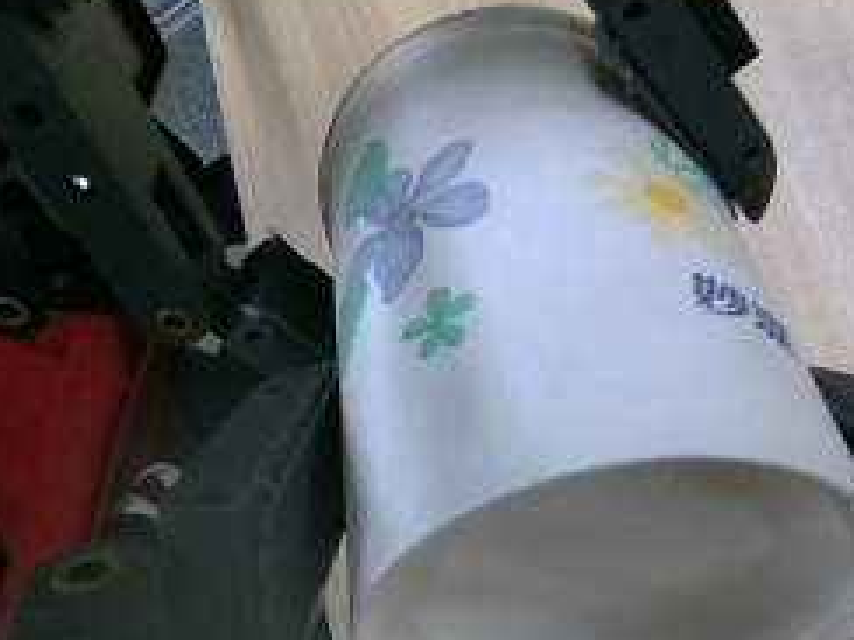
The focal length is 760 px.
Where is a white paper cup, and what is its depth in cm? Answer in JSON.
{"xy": [624, 547], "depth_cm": 6.3}
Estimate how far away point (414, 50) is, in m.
0.097
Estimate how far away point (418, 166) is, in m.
0.084
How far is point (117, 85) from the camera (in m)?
0.101
